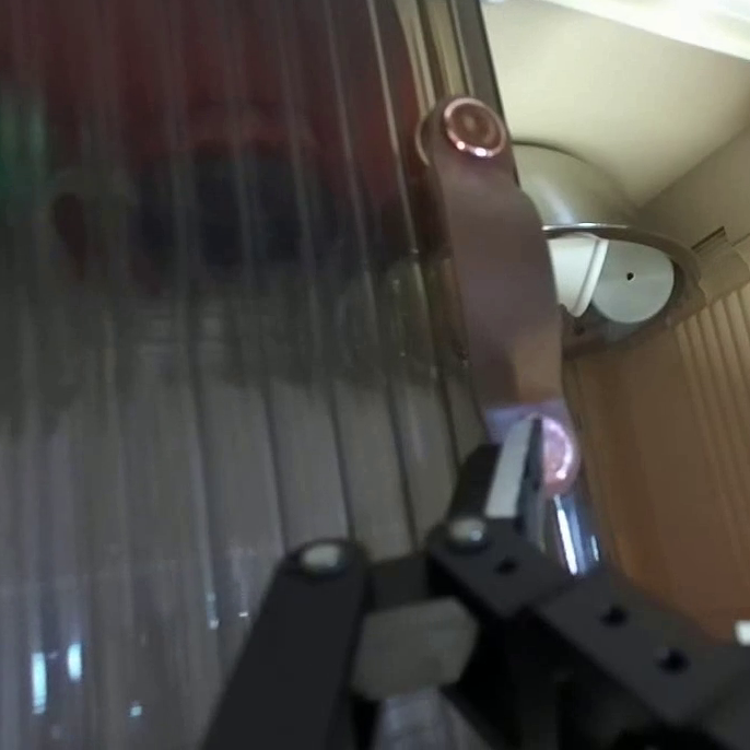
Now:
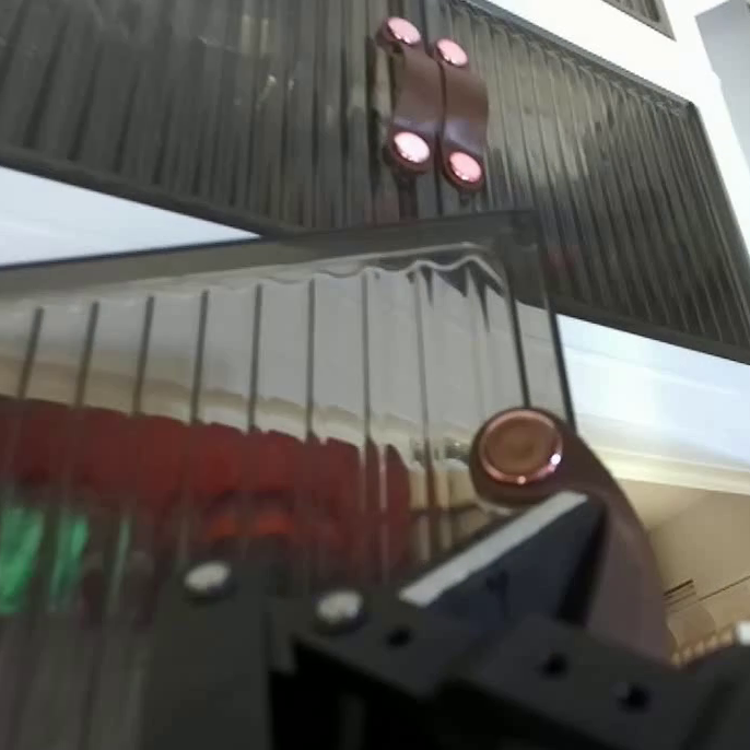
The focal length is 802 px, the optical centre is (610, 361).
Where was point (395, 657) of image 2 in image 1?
on the gripper
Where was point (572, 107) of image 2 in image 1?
out of view
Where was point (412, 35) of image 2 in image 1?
out of view
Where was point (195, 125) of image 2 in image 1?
out of view
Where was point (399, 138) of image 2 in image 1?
out of view
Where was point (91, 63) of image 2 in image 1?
out of view
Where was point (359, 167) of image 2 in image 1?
out of view
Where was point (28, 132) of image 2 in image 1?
out of view
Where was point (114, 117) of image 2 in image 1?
out of view
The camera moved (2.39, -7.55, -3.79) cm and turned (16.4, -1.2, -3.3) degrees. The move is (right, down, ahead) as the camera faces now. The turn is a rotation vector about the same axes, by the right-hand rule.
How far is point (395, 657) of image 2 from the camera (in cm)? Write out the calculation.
Same point in image 1: it moves with the camera, so can't triangulate
Depth by eye ≈ 9.2 cm
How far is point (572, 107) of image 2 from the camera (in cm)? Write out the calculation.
Same point in image 1: out of view, so can't triangulate
Depth by eye ≈ 44.1 cm
